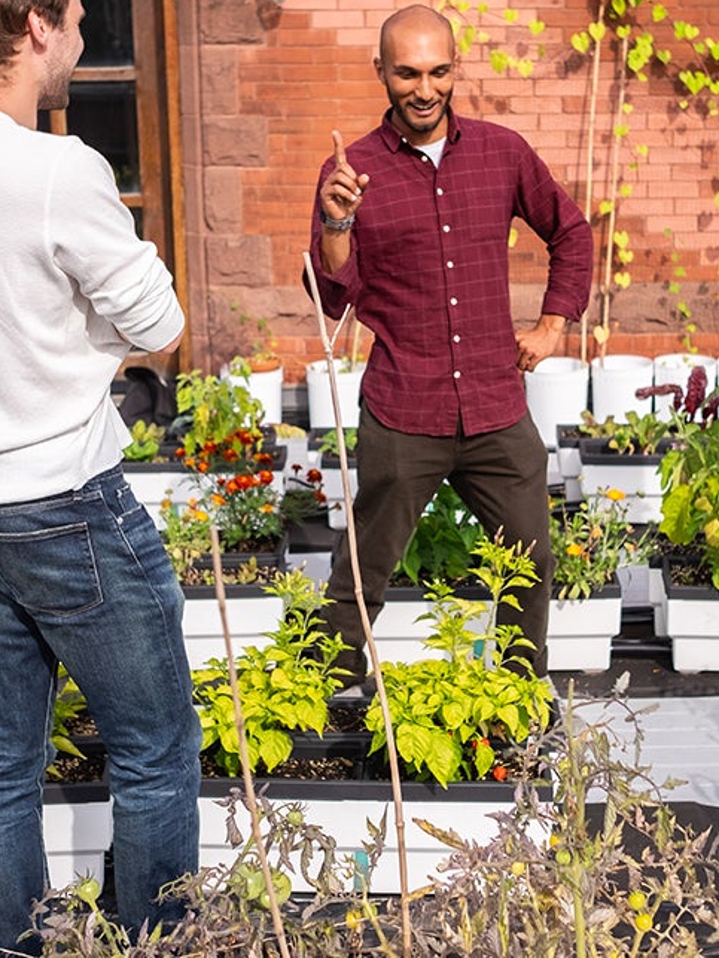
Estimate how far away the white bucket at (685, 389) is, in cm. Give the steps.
Endpoints: (645, 394), (716, 394)
True span ≈ 31.1 cm
Span in pixels = 716 - 645 = 71 px
Focal length ≈ 1530 px
Depth = focal length · true span / span in pixels = 1530 · 31.1 / 71 = 670.2 cm
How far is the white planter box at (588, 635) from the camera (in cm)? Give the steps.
Endpoints: (607, 588), (607, 669)
True span ≈ 24.2 cm
Span in pixels = 669 - 588 = 81 px
Depth = focal length · true span / span in pixels = 1530 · 24.2 / 81 = 457.1 cm
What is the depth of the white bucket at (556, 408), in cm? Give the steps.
Endpoints: (555, 356), (555, 447)
True span ≈ 38.2 cm
Span in pixels = 447 - 356 = 91 px
Depth = focal length · true span / span in pixels = 1530 · 38.2 / 91 = 642.3 cm
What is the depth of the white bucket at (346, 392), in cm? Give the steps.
Endpoints: (324, 359), (324, 429)
True span ≈ 30.2 cm
Span in pixels = 429 - 359 = 70 px
Depth = focal length · true span / span in pixels = 1530 · 30.2 / 70 = 660.1 cm
